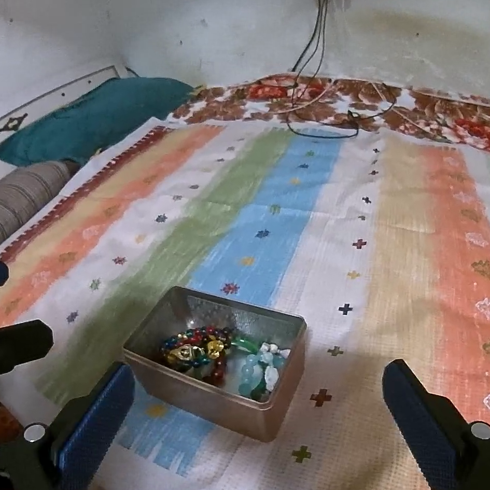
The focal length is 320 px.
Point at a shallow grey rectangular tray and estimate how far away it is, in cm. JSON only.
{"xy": [182, 309], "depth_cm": 32.6}
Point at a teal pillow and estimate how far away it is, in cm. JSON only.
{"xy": [104, 115], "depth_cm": 80.2}
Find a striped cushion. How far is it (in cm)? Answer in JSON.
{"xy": [15, 197], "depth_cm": 58.3}
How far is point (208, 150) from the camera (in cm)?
71.8
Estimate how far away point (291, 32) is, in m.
0.840
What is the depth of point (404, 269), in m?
0.383
